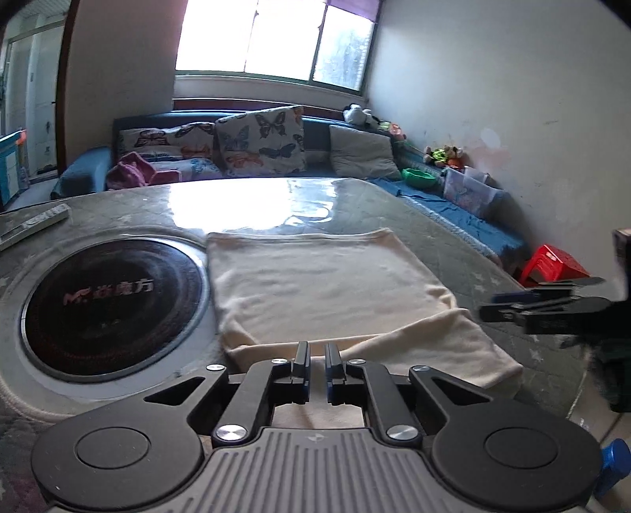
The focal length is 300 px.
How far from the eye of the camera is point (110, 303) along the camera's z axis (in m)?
0.25

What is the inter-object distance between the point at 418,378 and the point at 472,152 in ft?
8.09

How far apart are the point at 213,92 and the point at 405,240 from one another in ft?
7.99

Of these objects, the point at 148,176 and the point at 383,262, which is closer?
the point at 383,262

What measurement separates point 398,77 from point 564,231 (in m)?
2.13

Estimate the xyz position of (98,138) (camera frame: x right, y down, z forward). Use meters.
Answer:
(-1.416, -0.893, 1.317)

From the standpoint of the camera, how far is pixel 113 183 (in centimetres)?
112.1

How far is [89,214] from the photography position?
0.38 metres

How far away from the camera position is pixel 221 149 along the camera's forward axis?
64.62 inches

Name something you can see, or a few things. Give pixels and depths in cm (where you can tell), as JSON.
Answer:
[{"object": "remote", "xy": [36, 223]}, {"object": "red stool", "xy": [556, 268], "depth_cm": 110.0}, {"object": "cream garment", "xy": [327, 284], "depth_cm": 32.9}, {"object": "round black induction hob", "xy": [107, 300], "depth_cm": 25.0}]

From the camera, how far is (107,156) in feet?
3.79

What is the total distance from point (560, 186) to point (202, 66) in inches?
119.27

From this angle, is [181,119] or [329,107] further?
[329,107]

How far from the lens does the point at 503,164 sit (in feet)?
5.79

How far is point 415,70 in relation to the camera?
2.18 m

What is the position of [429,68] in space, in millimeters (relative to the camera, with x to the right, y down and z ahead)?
(1030, -1940, 2053)

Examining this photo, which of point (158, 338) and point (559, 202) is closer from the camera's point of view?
point (158, 338)

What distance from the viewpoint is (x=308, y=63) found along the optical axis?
7.841 feet
